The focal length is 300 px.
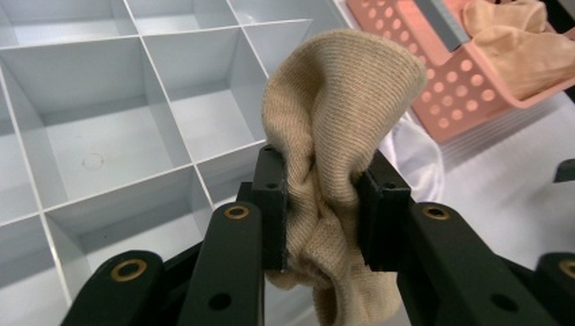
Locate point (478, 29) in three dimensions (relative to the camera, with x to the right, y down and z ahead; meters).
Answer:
(0.257, -0.180, 0.394)

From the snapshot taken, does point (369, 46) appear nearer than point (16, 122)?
Yes

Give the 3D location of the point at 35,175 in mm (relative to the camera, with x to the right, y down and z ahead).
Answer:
(-106, 6, 123)

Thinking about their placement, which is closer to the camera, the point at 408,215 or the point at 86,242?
the point at 408,215

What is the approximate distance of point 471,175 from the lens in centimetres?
29.8

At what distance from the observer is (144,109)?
200 mm

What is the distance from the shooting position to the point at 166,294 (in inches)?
2.43

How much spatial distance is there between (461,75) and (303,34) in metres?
0.139

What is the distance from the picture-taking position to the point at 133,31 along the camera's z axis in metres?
0.177

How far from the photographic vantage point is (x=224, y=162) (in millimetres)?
160

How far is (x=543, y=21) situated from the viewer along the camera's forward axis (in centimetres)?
39.2

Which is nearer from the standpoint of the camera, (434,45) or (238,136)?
(238,136)

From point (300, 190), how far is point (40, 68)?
0.154 metres

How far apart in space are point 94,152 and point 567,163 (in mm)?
389

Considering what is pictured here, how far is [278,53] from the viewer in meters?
0.234

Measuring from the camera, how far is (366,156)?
0.083 m

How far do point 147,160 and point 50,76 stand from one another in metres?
0.066

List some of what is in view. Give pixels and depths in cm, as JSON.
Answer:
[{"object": "bunched tan sock", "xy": [336, 146], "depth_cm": 8.1}]
